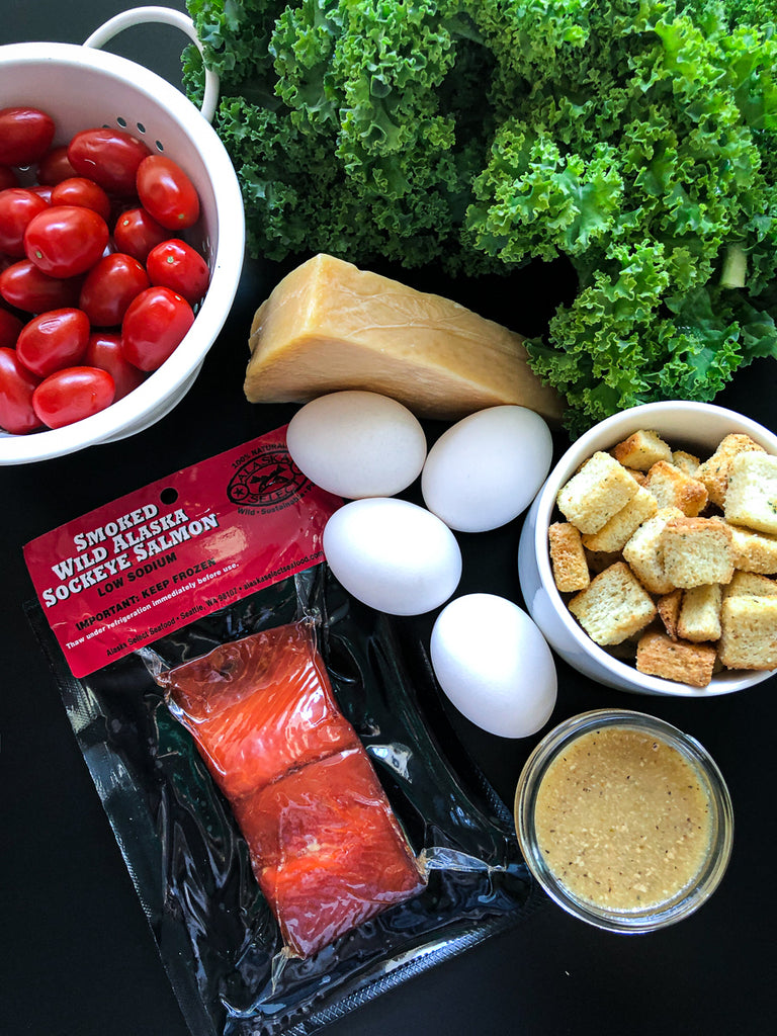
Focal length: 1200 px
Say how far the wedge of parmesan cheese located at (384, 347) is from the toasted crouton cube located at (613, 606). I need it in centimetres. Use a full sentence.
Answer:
The Euclidean distance from the wedge of parmesan cheese located at (384, 347) to the toasted crouton cube located at (613, 606) measures 12.7 cm.
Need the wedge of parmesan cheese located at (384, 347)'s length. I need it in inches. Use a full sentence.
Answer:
End to end, the wedge of parmesan cheese located at (384, 347) spans about 4.7 in.
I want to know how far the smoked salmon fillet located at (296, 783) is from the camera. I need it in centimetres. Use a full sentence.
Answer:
The smoked salmon fillet located at (296, 783) lies at roughly 49.1 cm from the camera.
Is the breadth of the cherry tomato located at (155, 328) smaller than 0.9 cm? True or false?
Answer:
False
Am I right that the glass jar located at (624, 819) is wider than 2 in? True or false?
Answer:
True
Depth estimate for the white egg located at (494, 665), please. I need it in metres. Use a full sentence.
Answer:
The white egg located at (494, 665) appears at a camera distance of 0.459 m.
